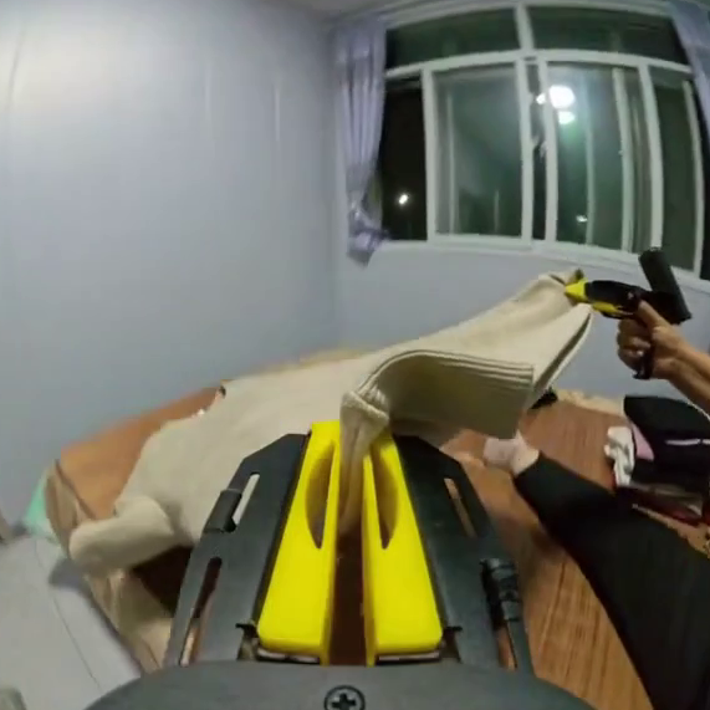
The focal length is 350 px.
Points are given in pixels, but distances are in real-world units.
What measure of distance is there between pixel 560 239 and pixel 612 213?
410 mm

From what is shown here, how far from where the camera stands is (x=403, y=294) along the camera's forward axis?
2.829 metres

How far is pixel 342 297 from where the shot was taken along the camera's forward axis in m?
3.172

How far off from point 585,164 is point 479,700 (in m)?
2.730

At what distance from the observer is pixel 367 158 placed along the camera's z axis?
2577 millimetres

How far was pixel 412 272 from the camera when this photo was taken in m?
2.751

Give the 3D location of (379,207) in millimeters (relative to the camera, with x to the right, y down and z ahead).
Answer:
(202, -1217, 2784)

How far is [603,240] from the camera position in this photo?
1.943m

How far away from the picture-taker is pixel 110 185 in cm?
141.9

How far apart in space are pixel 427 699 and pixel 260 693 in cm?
2.7

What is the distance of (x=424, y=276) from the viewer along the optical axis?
2701 mm

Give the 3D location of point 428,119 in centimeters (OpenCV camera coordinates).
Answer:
(55.2, -182.5, 238.8)

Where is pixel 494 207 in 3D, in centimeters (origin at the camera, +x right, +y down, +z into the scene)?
(98.1, -109.1, 233.5)

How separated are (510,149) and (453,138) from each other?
0.436 metres

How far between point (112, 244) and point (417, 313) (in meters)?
2.146

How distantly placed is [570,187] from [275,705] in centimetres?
270.8

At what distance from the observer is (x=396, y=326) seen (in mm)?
2910

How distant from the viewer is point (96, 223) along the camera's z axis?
1408mm
